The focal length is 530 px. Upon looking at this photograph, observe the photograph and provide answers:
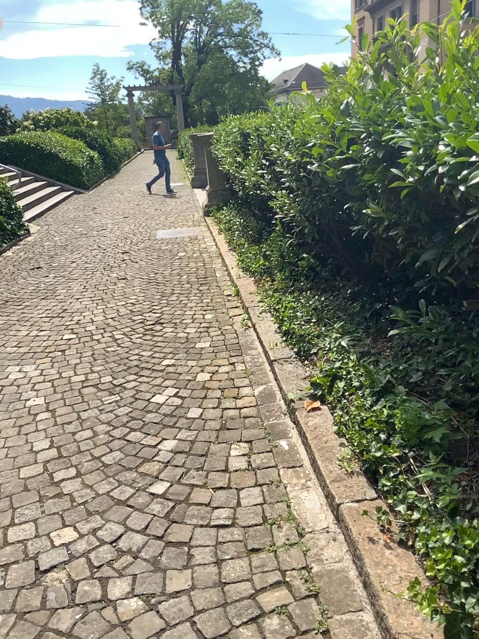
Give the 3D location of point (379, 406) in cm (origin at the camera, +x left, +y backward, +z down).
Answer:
(-60, -225, 40)

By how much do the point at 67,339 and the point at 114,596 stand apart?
2.46 m

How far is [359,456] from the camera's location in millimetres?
2129

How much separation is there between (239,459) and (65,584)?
872 millimetres

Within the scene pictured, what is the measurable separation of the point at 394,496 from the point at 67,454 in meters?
1.50

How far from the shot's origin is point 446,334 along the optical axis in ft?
6.74

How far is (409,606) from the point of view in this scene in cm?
150

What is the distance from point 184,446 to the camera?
98.4 inches

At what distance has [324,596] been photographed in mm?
1635

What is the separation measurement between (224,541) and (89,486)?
0.68 m

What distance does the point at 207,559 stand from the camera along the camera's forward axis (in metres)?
1.83

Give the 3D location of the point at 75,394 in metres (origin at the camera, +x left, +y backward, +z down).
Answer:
(0.94, -3.06, 0.47)

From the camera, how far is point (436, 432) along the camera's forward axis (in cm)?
202

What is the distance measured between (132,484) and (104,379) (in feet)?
3.55

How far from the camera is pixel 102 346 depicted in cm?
372

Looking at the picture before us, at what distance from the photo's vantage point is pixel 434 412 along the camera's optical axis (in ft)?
6.84

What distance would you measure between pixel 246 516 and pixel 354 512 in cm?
41

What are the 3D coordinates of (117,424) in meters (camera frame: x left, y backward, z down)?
(0.62, -2.73, 0.57)
